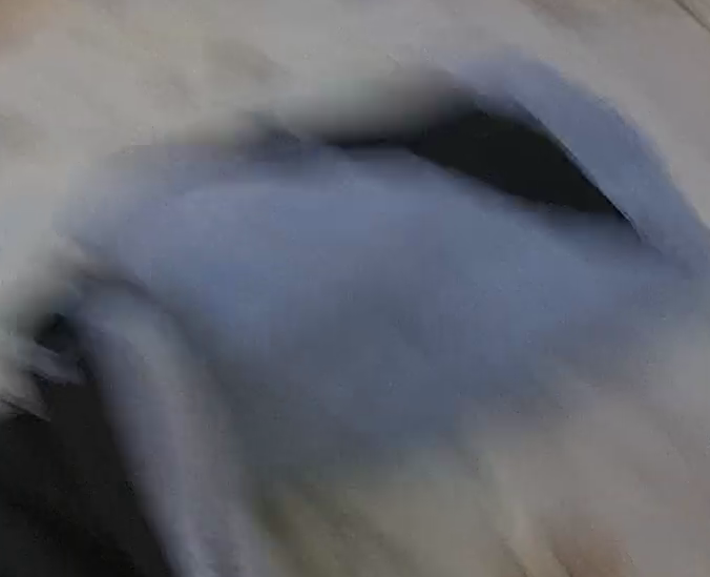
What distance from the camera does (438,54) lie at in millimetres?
510

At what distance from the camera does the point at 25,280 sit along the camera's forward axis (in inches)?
15.39

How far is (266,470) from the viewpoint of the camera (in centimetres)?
30.7

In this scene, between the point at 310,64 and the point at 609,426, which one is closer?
the point at 609,426

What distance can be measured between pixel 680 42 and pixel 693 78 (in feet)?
0.17

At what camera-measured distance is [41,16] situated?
606 mm

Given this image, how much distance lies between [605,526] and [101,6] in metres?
0.63

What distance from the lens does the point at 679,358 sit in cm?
34.2

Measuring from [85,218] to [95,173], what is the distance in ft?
0.15

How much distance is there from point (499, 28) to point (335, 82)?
165 mm

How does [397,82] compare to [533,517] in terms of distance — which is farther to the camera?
[397,82]

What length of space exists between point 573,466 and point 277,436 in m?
0.15

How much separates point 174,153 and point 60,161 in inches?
3.66

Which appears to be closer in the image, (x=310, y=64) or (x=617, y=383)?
(x=617, y=383)

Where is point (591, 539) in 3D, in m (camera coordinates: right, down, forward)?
(0.117, 0.111, 0.280)

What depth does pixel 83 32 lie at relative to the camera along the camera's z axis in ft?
1.87

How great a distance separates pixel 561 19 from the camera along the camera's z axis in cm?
54.4

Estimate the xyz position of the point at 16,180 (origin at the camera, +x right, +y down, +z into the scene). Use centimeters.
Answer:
(-25.2, -9.8, 45.1)

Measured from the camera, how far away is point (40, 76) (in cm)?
53.3

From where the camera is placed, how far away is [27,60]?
0.55 meters

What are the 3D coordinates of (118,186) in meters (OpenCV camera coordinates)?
(-0.161, -0.078, 0.436)
